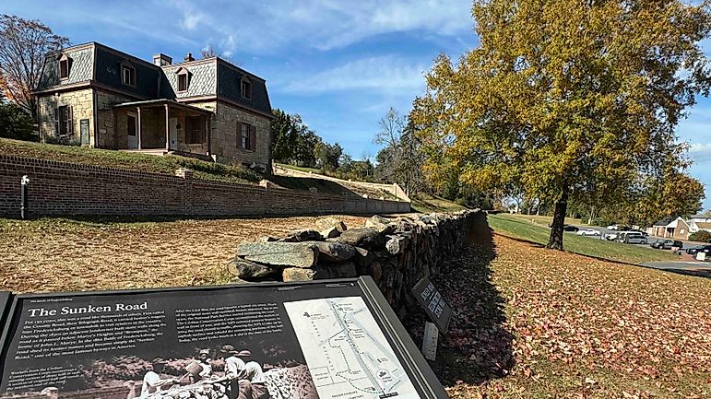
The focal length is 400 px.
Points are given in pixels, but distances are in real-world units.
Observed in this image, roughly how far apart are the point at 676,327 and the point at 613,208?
26.5ft

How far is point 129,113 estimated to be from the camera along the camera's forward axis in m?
20.7

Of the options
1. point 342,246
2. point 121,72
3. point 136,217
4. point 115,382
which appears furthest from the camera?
point 121,72

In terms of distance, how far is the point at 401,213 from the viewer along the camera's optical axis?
2895cm

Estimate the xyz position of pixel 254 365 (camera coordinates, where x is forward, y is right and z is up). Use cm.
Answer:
(192, -49, -80)

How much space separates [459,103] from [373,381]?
12.5 meters

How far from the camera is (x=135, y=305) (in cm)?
206

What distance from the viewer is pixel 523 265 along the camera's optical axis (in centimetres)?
994

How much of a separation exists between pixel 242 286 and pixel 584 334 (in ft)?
18.1

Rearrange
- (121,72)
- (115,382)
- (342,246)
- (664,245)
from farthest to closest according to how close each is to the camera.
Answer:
1. (664,245)
2. (121,72)
3. (342,246)
4. (115,382)

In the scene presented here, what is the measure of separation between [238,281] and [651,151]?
44.8ft

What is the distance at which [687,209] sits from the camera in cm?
1287

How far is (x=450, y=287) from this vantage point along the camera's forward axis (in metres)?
7.33

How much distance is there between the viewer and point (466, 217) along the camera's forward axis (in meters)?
15.6

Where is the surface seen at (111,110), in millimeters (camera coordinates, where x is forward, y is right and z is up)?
(20078, -12549, 4590)

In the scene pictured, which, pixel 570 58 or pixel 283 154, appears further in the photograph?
pixel 283 154

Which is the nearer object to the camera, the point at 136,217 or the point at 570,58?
the point at 136,217

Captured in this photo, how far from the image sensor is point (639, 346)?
5.70 m

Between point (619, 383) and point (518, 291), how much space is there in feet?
10.1

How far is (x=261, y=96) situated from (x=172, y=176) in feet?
49.9

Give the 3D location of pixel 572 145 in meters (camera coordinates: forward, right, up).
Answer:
(10.97, 5.86, 1.48)

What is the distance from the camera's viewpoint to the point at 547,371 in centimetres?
461

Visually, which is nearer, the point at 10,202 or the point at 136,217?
the point at 10,202
